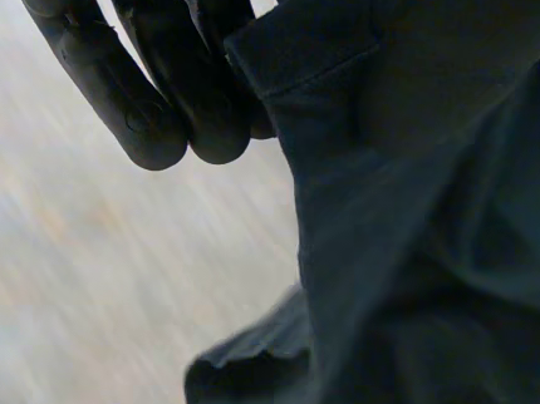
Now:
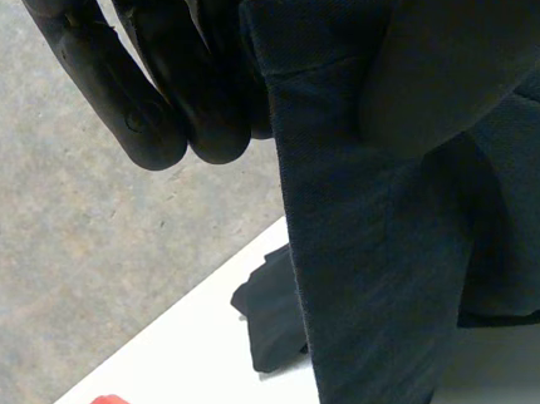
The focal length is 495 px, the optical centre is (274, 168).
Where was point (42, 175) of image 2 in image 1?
[155, 332]
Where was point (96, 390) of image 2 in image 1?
out of view
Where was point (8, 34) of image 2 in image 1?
[128, 195]
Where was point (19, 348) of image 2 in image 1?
out of view
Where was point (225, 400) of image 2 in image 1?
out of view
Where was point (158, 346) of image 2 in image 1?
out of view
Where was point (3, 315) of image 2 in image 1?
out of view
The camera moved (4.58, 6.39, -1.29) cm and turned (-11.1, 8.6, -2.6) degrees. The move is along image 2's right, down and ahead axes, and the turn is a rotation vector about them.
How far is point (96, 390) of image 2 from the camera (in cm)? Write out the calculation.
Same point in image 1: out of view, so can't triangulate
Depth by eye ≈ 58.1 cm
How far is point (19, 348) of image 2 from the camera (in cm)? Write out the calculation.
Same point in image 1: out of view, so can't triangulate
Depth by eye ≈ 61.4 cm
